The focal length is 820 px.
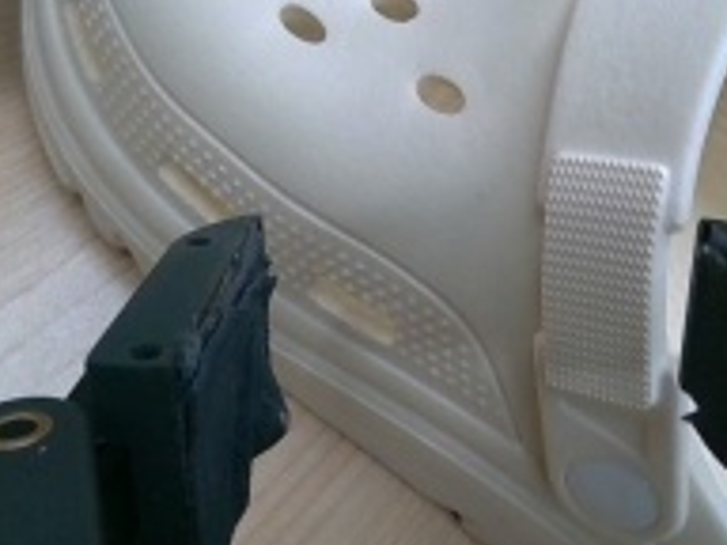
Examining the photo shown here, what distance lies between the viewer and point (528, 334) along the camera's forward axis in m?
0.13

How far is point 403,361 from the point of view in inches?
5.89

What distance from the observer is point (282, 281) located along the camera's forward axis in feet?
0.50

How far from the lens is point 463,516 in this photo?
174mm

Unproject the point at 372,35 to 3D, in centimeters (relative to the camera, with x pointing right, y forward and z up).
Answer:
(0.2, 13.9, 4.0)

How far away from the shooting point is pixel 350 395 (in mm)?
162

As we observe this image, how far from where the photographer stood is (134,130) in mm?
154

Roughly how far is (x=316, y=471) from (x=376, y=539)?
0.76 inches

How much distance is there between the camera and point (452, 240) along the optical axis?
13.2 cm

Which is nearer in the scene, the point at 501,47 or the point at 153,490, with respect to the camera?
the point at 153,490

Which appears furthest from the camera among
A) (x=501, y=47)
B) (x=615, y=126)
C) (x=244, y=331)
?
(x=501, y=47)

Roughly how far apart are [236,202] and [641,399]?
0.250ft

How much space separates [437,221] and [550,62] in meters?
0.03

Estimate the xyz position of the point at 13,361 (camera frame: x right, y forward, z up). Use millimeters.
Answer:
(-70, 167, -18)

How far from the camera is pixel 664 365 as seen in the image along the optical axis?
0.11 metres

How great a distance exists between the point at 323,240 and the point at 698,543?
82 millimetres

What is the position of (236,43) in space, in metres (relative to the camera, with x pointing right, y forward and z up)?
(-0.021, 0.139, 0.039)

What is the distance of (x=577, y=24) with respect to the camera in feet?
0.38

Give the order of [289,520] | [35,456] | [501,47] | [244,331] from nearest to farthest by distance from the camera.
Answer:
1. [35,456]
2. [244,331]
3. [501,47]
4. [289,520]

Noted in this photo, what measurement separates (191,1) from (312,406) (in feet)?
0.28

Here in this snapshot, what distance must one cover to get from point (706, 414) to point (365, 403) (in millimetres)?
73

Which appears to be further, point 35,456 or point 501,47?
point 501,47

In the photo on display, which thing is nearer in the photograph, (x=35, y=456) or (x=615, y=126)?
(x=35, y=456)
